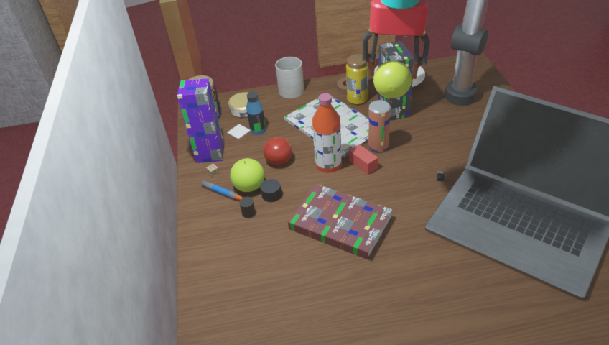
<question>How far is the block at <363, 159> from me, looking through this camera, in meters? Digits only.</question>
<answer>1.30</answer>
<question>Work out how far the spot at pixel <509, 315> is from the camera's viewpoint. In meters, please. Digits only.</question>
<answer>1.00</answer>
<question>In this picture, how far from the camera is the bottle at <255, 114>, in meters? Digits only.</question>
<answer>1.41</answer>
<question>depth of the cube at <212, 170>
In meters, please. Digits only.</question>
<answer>1.33</answer>
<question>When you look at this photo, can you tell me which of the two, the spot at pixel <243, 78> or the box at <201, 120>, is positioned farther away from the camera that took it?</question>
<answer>spot at pixel <243, 78></answer>
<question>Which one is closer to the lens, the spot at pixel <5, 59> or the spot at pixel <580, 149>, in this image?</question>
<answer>spot at pixel <580, 149></answer>
